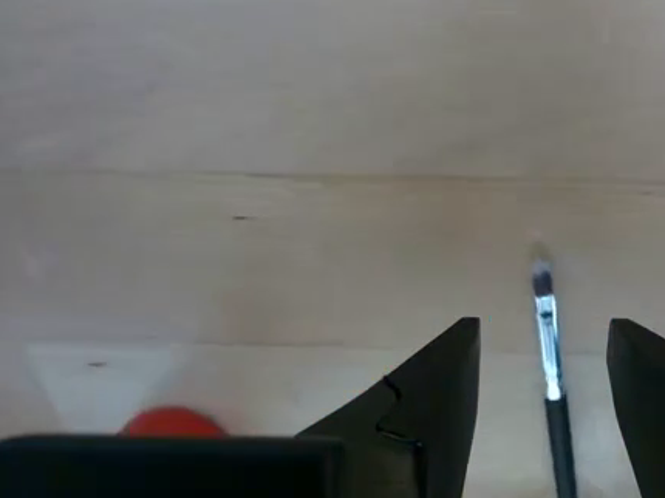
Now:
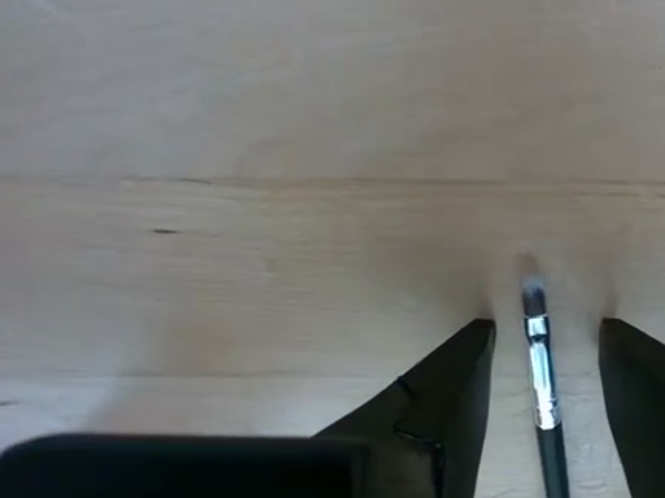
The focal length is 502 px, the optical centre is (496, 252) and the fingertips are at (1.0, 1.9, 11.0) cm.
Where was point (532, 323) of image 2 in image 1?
[541, 301]
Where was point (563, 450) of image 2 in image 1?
[569, 428]
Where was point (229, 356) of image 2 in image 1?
[279, 326]
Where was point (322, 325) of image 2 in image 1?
[357, 300]
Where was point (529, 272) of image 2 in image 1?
[538, 258]
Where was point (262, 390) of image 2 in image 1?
[308, 359]
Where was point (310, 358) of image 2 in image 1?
[349, 331]
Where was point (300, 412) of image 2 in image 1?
[337, 381]
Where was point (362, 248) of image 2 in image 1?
[398, 235]
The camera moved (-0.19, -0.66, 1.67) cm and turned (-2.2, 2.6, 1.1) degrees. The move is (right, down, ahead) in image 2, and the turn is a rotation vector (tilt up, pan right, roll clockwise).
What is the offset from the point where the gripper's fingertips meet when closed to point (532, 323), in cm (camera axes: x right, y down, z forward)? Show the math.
In image 1: (541, 301)
Lens distortion: small
With the camera's turn undone = (541, 301) rotated by (2.2, -2.6, -1.1) degrees = (519, 281)
Parallax in y = 281 - 323 = -42 px
Pixels from centre = 281 - 252 = 29 px
Depth = (focal length * move down - pixels from centre * move ahead) / parallax = (502 * (-0.66) - 29 * 1.67) / (-42) = (-331.32 - 48.43) / (-42) = -379.75 / (-42) = 9.0 cm
Right of the camera = (x - centre x) * depth / focal length = (532 - 496) * 9.0 / 502 = 0.6 cm
Down from the camera = (y - centre y) * depth / focal length = (323 - 252) * 9.0 / 502 = 1.3 cm
From the fingertips = (right, down, depth) - fingertips = (0.6, 1.3, 9.0) - (1.0, 1.9, 11.0) = (-0.4, -0.6, -2.0) cm
Between the fingers? maybe
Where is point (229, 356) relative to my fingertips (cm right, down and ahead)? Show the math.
In image 1: (279, 326)
Lens distortion: small
With the camera's turn undone = (279, 326) rotated by (2.2, -2.6, -1.1) degrees = (254, 312)
Parallax in y = 312 - 356 = -44 px
Pixels from centre = 312 - 252 = 60 px
Depth = (focal length * move down - pixels from centre * move ahead) / parallax = (502 * (-0.66) - 60 * 1.67) / (-44) = (-331.32 - 100.2) / (-44) = -431.52 / (-44) = 9.8 cm
Right of the camera = (x - centre x) * depth / focal length = (229 - 496) * 9.8 / 502 = -5.2 cm
Down from the camera = (y - centre y) * depth / focal length = (356 - 252) * 9.8 / 502 = 2.0 cm
From the fingertips = (right, down, depth) - fingertips = (-5.2, 2.0, 9.8) - (1.0, 1.9, 11.0) = (-6.2, 0.1, -1.2) cm
Between the fingers? no
